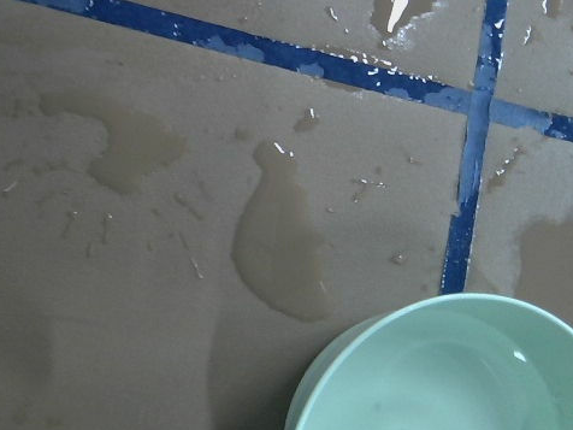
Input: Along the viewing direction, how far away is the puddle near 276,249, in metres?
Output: 0.21 metres
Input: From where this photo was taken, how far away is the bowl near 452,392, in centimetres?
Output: 21 centimetres
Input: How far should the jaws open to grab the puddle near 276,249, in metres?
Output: 0.03 metres
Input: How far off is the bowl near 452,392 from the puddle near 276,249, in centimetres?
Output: 9 centimetres
